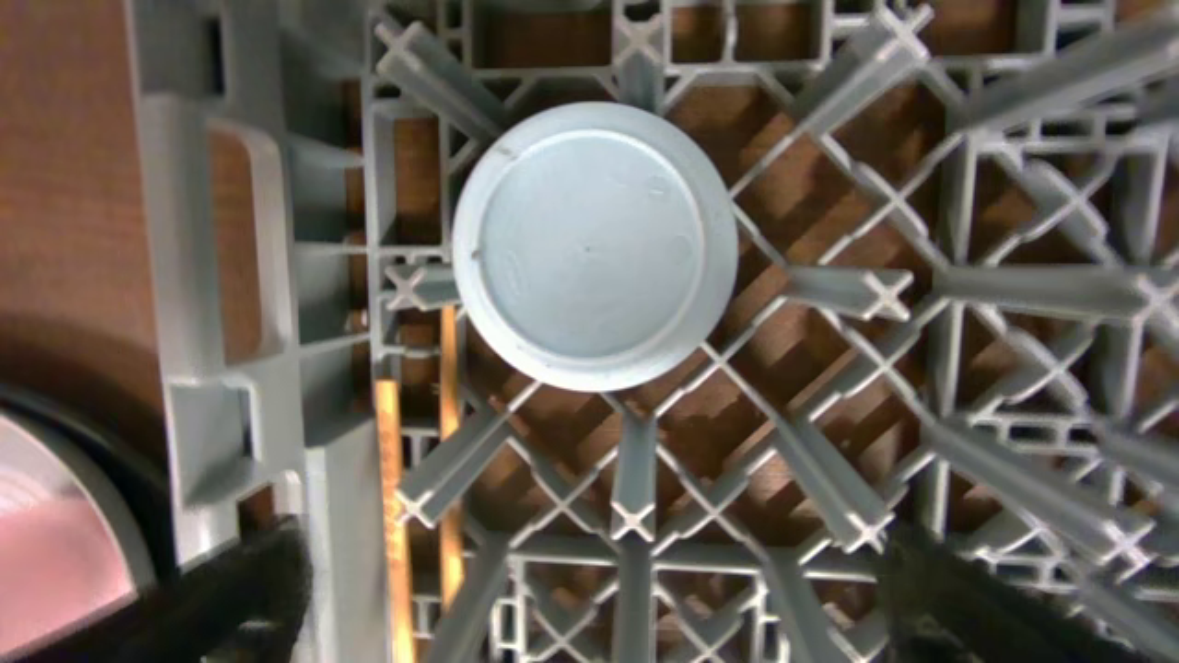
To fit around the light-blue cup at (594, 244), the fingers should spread 5.5 cm.
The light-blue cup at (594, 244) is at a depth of 11.4 cm.
